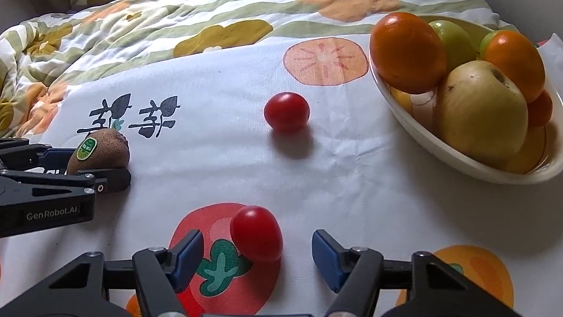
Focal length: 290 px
Would the centre of the photo get closer to the cream bowl at (446, 150) if the cream bowl at (446, 150) were nudged slightly leftward? Answer in JSON.
Answer: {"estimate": "yes"}
Scanning the image left to right, which of the red cherry tomato at (256, 233) or the kiwi at (102, 154) would the arm reach last? Answer in JSON.
Answer: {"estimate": "the red cherry tomato"}
If an outpainting tool extended the scene outward past the kiwi at (102, 154), away from the red cherry tomato at (256, 233), which border would grow, left or right? Answer in JSON.
Answer: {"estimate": "left"}
